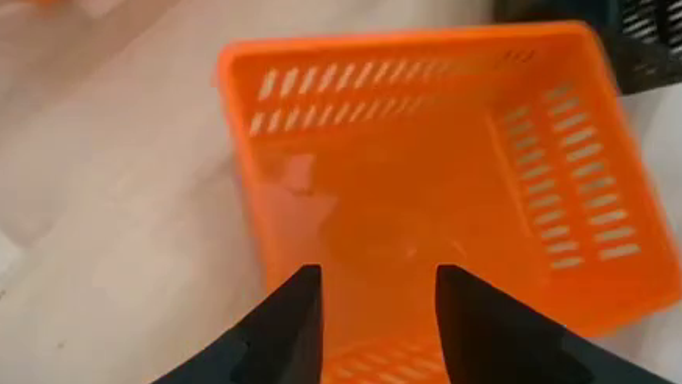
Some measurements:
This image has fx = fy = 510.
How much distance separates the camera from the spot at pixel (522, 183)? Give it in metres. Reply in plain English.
The spot at pixel (522, 183) lies at roughly 0.235 metres from the camera.

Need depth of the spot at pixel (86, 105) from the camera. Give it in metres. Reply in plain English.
The spot at pixel (86, 105) lies at roughly 0.185 metres from the camera.

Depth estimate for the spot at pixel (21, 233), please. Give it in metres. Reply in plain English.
Seen from the camera, the spot at pixel (21, 233) lies at a depth of 0.166 metres.

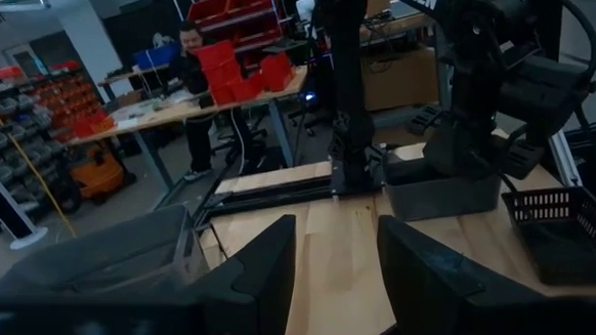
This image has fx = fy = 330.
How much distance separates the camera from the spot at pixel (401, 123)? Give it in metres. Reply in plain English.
The spot at pixel (401, 123) lies at roughly 2.403 metres from the camera.

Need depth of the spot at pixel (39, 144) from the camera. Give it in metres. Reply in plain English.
The spot at pixel (39, 144) lies at roughly 3.643 metres from the camera.

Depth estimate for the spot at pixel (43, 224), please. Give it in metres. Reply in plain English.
Seen from the camera, the spot at pixel (43, 224) lies at a depth of 3.225 metres.

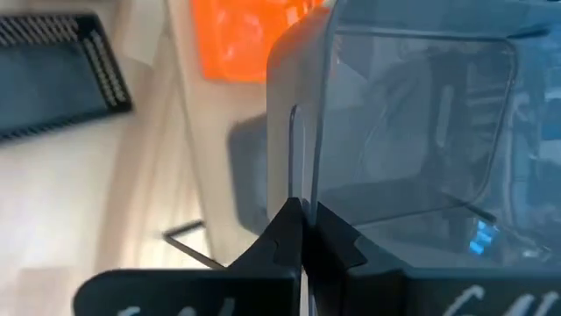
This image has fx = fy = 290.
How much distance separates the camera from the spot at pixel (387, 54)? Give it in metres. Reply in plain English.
The spot at pixel (387, 54) lies at roughly 0.160 metres from the camera.

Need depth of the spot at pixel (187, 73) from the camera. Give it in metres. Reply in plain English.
The spot at pixel (187, 73) lies at roughly 0.277 metres from the camera.

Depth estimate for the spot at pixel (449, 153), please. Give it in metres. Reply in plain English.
Seen from the camera, the spot at pixel (449, 153) lies at a depth of 0.195 metres.

